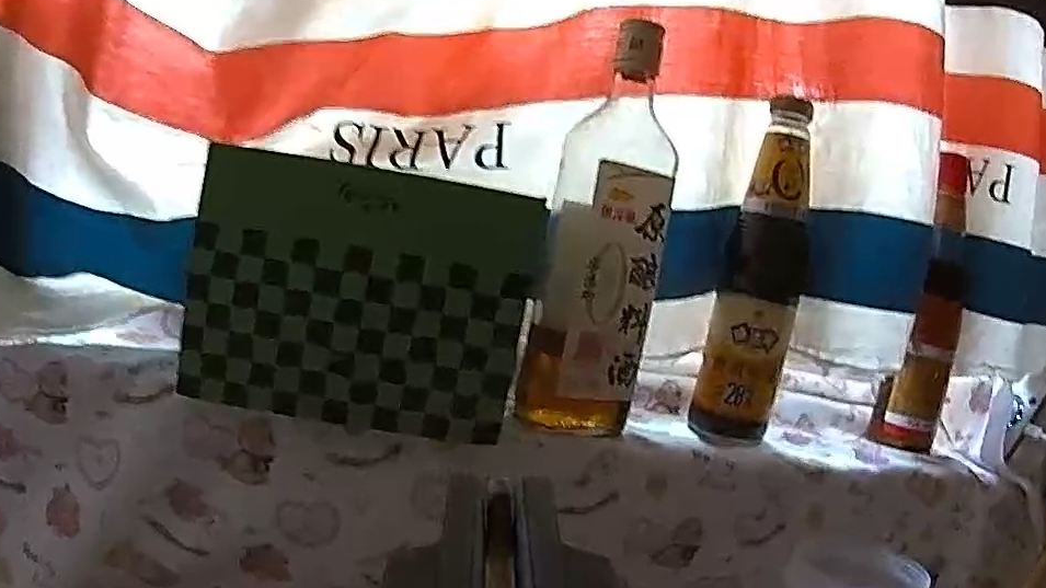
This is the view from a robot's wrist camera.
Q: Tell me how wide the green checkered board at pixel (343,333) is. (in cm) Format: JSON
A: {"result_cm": 9.2}
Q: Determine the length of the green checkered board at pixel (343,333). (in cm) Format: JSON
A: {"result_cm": 17.1}
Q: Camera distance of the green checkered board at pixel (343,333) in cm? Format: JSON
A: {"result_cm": 32.9}
